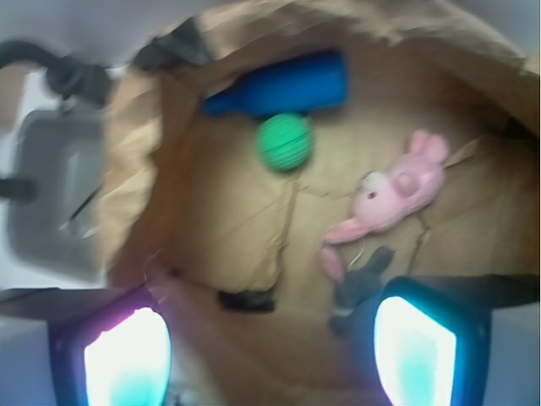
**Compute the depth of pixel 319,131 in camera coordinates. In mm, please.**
248 millimeters

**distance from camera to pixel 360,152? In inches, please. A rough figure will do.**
9 inches

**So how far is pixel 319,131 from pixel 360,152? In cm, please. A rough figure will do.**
4 centimeters

